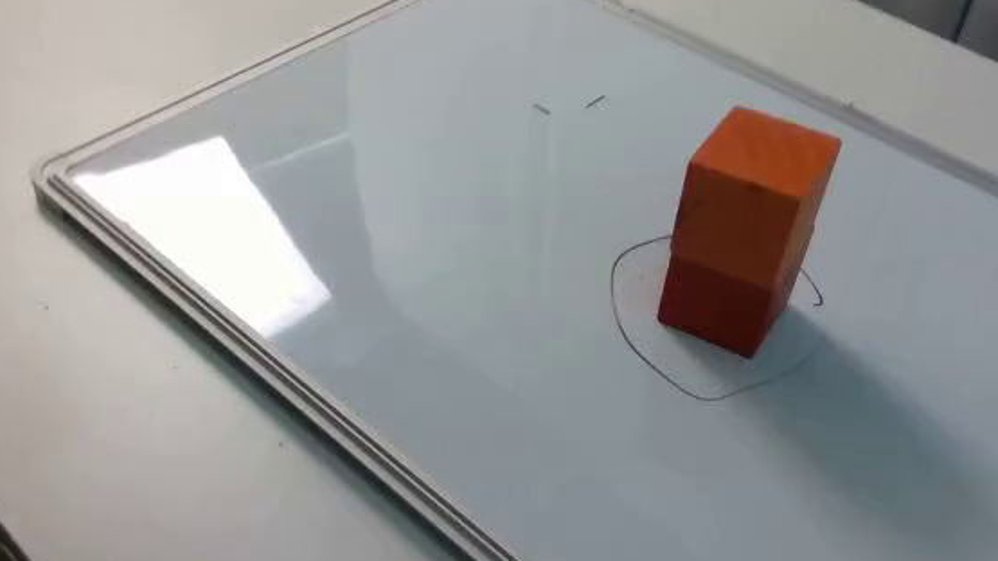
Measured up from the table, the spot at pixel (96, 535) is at 0.000 metres.
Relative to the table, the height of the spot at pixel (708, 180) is 0.104 metres.
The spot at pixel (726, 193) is 0.100 metres above the table.
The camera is 0.390 metres above the table.
